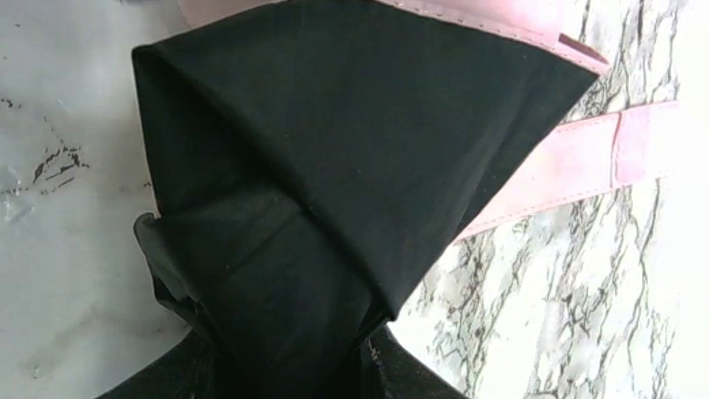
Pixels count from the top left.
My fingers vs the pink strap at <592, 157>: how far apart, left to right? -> 10.9 centimetres to the right.
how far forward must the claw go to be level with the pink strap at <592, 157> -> 7.1 centimetres.
